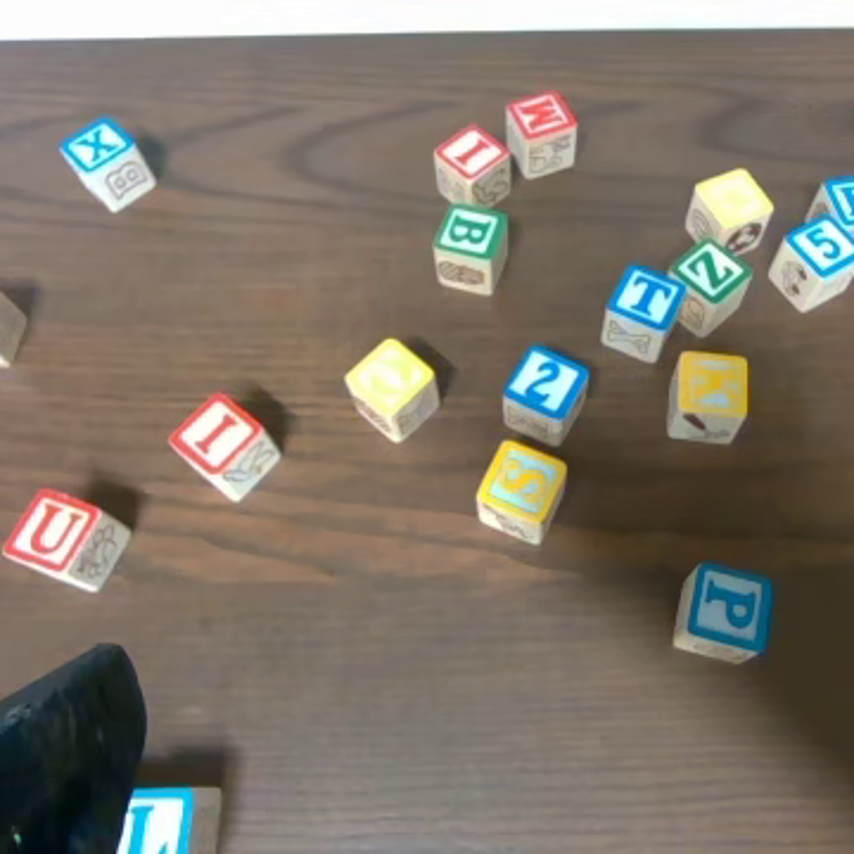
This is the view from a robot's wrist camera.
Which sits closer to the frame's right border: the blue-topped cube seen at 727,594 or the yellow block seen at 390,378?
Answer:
The blue-topped cube
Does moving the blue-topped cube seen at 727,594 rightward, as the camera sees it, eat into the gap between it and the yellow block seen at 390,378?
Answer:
No
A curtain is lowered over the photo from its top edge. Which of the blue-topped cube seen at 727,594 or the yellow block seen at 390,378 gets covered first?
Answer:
The yellow block
